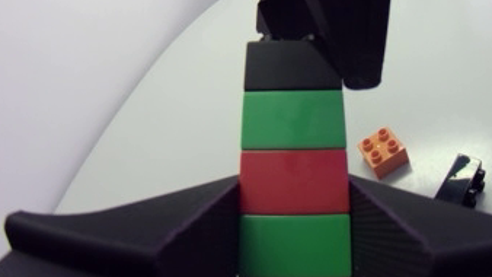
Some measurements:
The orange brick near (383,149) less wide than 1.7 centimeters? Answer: no
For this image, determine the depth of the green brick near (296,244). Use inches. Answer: 3.5 inches
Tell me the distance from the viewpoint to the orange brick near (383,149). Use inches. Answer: 10.3 inches
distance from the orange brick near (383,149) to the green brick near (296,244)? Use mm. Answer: 187 millimeters
